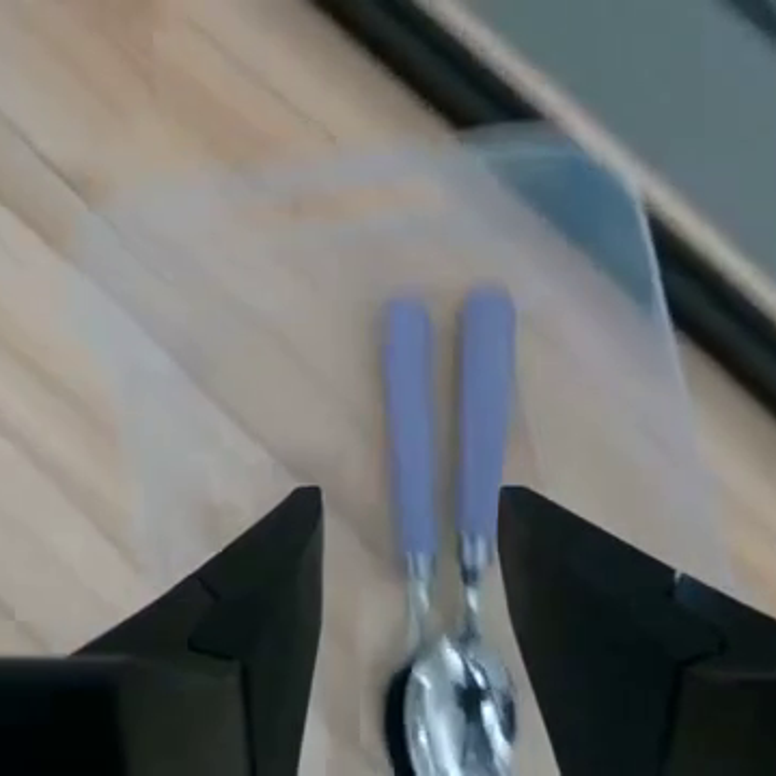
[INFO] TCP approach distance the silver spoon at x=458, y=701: 8.6 cm.
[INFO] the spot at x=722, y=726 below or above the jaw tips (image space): Below.
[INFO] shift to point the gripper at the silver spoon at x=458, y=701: Right by 2.3 cm / down by 12.3 cm.
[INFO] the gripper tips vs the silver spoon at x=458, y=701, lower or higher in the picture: Higher.
